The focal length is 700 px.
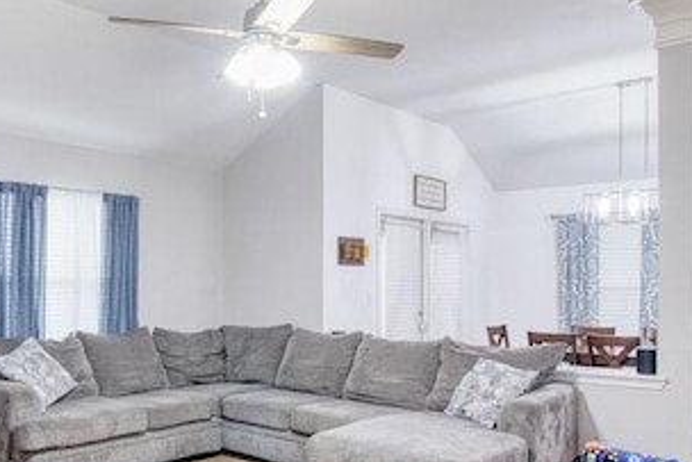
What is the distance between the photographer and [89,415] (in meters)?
4.42

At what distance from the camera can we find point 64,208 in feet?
18.2

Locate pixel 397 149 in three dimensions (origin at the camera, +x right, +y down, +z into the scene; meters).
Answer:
(0.46, -0.78, 7.01)

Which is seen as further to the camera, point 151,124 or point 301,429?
point 151,124

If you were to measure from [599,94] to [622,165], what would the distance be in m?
1.40

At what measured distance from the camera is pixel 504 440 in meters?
3.91

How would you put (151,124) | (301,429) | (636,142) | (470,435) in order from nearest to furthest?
(470,435), (301,429), (151,124), (636,142)

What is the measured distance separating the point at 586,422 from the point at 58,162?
4.34 m

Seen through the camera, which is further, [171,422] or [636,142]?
[636,142]

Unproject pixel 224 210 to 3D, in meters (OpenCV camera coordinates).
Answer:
(-1.22, -0.19, 6.85)

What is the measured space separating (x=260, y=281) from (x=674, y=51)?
3.67 metres

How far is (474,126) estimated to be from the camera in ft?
25.0

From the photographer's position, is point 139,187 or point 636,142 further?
point 636,142

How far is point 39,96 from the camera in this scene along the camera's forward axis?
4946mm

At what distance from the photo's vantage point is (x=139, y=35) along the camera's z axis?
4816 millimetres

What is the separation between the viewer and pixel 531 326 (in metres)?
8.53

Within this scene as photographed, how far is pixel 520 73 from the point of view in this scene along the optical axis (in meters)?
6.06

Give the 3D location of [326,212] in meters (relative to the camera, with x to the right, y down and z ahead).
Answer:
(-0.19, -0.14, 6.05)

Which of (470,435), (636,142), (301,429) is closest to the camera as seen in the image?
(470,435)

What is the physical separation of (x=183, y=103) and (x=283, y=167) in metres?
1.11

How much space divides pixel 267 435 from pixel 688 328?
2.85 m

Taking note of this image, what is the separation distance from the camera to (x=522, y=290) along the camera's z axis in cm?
859

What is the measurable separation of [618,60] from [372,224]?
234cm
